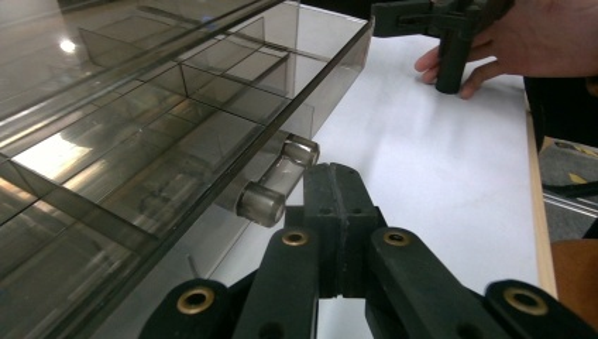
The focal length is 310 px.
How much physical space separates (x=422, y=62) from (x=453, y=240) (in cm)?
19.7

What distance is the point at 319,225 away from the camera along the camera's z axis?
0.08 metres

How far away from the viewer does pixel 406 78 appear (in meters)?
0.32

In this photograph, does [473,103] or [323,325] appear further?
[473,103]

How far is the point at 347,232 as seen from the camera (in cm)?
7.6

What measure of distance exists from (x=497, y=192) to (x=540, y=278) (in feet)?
0.20

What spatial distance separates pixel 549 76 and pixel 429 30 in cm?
15.3

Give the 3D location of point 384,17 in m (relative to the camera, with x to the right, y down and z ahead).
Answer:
(0.061, -0.109, 0.218)

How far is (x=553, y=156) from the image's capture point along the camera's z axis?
1.33 m

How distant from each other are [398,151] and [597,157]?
5.464 ft

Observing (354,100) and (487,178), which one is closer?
(487,178)

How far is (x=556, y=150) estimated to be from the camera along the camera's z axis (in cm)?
136.1

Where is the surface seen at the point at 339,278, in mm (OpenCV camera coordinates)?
(10, 29, 80)

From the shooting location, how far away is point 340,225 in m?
0.08

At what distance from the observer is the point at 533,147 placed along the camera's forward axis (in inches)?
10.30

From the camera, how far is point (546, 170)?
1.26m

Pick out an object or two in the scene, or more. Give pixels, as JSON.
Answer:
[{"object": "clear bar handle", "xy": [277, 181]}]

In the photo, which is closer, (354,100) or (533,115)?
(354,100)
